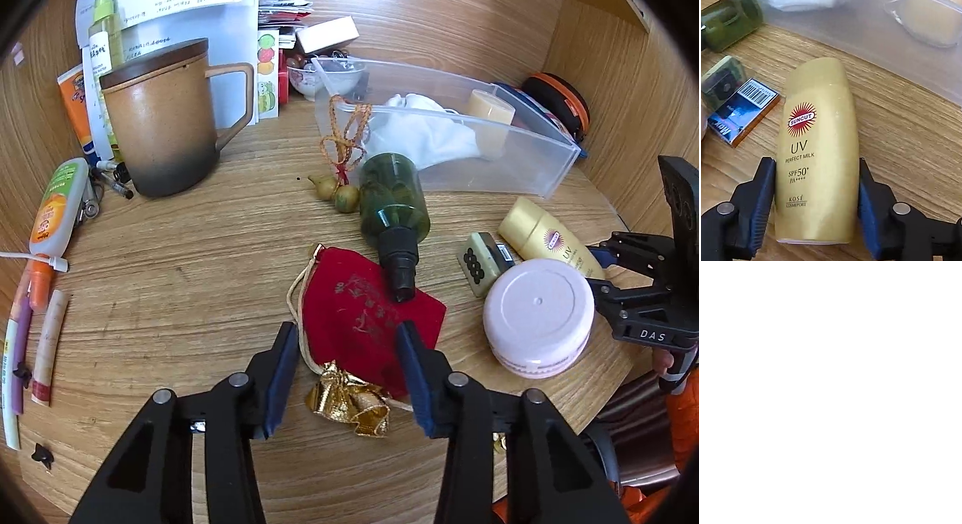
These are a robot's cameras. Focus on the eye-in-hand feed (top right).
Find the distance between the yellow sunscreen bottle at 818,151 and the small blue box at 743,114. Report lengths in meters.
0.068 m
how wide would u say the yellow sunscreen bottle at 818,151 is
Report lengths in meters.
0.040 m
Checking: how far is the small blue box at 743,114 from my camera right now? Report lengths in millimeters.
146 mm
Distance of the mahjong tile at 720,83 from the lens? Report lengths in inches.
5.7 in
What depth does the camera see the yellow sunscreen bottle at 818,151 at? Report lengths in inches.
3.9 in
